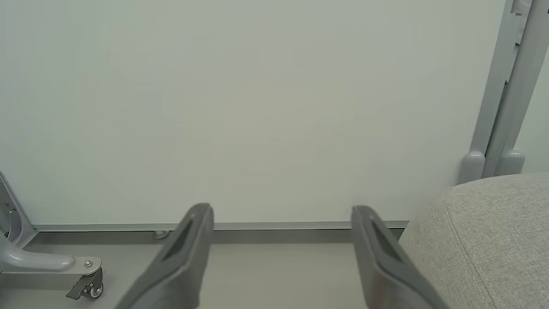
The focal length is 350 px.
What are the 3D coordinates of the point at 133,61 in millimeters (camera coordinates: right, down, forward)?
(-243, -160, 608)

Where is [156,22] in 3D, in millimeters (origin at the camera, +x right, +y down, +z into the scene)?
(-191, -213, 575)

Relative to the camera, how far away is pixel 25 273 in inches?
26.53

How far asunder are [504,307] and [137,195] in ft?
2.242

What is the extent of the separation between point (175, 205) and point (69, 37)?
0.371 meters

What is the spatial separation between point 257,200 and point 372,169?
241mm

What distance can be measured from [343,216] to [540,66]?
425 mm

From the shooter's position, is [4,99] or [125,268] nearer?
[4,99]

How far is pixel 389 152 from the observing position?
65.7cm

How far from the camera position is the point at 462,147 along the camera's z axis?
0.642 m

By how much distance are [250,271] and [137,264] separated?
0.876ft

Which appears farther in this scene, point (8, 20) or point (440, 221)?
point (8, 20)

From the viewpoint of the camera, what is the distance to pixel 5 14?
0.579m

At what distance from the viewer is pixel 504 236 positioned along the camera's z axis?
298 millimetres

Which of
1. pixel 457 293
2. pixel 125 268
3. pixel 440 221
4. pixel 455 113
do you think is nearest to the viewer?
pixel 457 293

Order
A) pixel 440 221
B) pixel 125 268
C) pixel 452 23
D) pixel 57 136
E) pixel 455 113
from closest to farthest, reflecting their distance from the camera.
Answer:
pixel 440 221 → pixel 452 23 → pixel 455 113 → pixel 57 136 → pixel 125 268

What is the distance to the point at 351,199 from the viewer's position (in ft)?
2.331

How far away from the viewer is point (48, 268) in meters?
0.672

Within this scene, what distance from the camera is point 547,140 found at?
24.50 inches

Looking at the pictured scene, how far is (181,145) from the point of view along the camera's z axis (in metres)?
0.679

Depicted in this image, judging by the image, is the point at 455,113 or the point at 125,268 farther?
the point at 125,268

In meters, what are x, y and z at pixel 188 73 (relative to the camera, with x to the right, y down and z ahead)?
(-0.148, -0.139, 0.612)

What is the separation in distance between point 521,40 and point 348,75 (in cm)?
27.3
